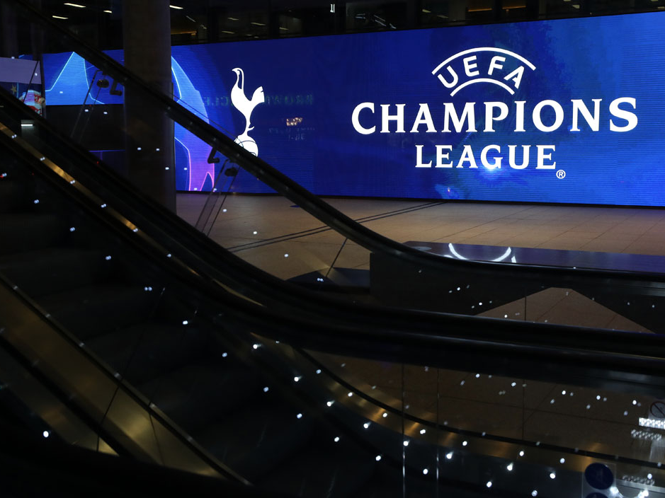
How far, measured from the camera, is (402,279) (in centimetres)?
532

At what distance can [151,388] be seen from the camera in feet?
8.77

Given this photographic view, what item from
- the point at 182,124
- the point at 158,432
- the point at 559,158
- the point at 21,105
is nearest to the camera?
the point at 158,432

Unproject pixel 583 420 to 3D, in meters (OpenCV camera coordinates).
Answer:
(0.76, 0.52, 2.14)

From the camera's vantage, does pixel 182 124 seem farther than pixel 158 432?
Yes

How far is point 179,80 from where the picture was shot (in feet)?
51.3

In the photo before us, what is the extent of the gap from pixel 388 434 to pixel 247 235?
4037 millimetres

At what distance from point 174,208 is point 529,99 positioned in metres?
7.67

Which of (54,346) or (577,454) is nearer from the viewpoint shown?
(577,454)

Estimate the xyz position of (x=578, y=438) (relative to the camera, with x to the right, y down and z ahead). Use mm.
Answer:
(748, 576, 2156)

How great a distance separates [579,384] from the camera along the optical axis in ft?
7.07

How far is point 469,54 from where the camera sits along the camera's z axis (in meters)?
13.0

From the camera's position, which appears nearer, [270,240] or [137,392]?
[137,392]

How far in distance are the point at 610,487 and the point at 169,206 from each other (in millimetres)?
5683

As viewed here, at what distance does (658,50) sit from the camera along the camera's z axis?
1165 cm

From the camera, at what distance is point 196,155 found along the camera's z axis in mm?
6078

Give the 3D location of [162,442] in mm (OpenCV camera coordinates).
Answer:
(-613, 699, 2561)

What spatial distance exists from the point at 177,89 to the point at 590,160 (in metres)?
8.77

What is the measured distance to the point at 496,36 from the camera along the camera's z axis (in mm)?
12763

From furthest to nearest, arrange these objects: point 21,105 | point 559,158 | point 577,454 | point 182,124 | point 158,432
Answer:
point 559,158 > point 182,124 > point 21,105 > point 158,432 > point 577,454

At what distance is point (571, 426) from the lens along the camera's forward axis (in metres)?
2.17

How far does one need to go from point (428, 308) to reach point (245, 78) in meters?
10.8

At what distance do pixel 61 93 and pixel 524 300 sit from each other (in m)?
3.90
